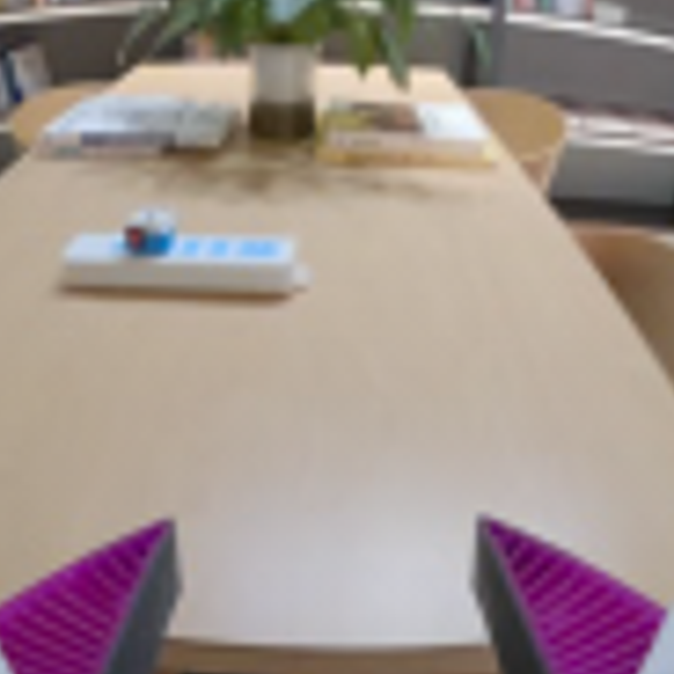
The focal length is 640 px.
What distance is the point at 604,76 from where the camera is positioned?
230.8 centimetres

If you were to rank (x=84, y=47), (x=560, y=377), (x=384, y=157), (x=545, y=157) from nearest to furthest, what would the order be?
(x=560, y=377) < (x=384, y=157) < (x=545, y=157) < (x=84, y=47)

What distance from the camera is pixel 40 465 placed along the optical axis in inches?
13.69

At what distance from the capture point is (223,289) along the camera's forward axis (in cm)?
50.9

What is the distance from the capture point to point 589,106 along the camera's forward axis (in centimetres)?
228.4

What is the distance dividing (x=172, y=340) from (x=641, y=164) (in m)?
2.643

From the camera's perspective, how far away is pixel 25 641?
9.4cm

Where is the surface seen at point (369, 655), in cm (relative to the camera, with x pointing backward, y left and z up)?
(-27.6, -1.6, -15.1)

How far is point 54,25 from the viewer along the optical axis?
84.11 inches

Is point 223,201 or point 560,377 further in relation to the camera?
point 223,201

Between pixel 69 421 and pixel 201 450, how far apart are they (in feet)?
0.299

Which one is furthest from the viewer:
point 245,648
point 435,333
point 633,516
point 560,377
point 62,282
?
point 62,282

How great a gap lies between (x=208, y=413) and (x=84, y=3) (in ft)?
7.113

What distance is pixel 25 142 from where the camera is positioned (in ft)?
3.176

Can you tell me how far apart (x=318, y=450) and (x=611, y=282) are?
51.3 cm

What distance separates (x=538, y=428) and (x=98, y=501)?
0.270 m

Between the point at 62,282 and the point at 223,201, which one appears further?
the point at 223,201

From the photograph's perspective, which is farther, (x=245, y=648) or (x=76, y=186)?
(x=76, y=186)

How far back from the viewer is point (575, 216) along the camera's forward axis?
97.04 inches

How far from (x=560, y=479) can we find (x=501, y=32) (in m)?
1.965

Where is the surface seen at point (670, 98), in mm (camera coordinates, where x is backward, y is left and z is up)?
(-2350, -1448, 986)

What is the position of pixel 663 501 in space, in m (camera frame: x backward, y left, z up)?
(-0.342, -0.196, -0.103)

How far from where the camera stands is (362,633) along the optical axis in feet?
0.915
